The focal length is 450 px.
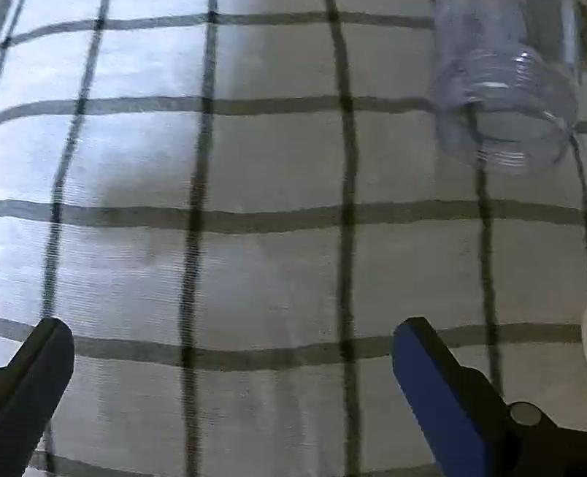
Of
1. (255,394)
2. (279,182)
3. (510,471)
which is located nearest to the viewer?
(510,471)

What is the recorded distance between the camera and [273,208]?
0.173 metres

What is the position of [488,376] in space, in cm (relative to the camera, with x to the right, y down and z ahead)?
(7.8, 5.5, 15.8)

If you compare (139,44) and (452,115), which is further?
(139,44)

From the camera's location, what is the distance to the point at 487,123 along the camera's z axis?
0.550 feet

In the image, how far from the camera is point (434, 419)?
0.286 ft

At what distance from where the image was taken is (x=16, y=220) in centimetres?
16.7

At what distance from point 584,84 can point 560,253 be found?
100 mm

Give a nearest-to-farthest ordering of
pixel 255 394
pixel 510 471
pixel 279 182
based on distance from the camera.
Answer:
pixel 510 471, pixel 255 394, pixel 279 182

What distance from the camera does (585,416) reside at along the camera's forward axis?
15.4 centimetres

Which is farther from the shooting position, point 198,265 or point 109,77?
point 109,77

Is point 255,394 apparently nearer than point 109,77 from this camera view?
Yes

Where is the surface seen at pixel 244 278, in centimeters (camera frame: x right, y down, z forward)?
(-1.8, 1.5, 16.6)

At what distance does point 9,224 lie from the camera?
0.167 metres

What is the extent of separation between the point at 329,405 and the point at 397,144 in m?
0.107

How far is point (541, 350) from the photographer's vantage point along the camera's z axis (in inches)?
6.33

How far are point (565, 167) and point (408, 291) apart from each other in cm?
10.1

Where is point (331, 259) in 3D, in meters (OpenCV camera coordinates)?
(0.014, 0.008, 0.168)

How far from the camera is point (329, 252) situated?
169mm

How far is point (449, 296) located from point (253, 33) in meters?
0.146

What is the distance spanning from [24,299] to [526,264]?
0.208 metres

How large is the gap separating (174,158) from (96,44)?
3.23 inches

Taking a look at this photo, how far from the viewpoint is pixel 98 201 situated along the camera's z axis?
0.171 meters
